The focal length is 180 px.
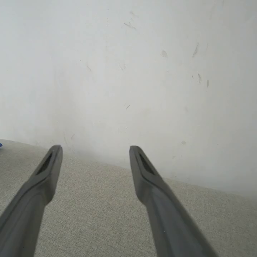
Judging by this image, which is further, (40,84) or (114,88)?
(40,84)

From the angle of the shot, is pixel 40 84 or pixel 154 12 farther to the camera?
pixel 40 84

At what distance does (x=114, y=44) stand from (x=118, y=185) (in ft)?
1.081

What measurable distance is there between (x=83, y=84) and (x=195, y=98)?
0.295m

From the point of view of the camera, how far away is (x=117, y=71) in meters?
0.457

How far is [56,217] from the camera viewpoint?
10.47 inches

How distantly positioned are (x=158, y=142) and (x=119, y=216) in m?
0.252

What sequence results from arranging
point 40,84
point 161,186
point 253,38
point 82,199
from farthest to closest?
point 40,84, point 253,38, point 82,199, point 161,186

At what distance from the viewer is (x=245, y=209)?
1.106 feet

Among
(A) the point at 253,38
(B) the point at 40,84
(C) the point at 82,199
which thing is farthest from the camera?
(B) the point at 40,84

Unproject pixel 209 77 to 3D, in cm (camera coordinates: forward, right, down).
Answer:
(40.0, 16.6, -10.7)

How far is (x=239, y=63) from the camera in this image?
0.375 metres

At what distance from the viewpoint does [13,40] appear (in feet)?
1.713

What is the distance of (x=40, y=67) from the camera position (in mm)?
530

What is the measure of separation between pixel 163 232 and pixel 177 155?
44.1cm

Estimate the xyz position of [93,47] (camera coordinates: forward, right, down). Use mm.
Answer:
(453, -93, -211)

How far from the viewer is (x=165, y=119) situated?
46.7 cm

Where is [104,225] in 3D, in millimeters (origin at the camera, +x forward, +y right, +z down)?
(265, -37, 146)

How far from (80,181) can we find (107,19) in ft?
1.238

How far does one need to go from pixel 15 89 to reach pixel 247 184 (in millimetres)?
767

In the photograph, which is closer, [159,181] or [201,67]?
[159,181]

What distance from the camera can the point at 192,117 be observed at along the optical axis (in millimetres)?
443

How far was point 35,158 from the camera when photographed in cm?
43.8
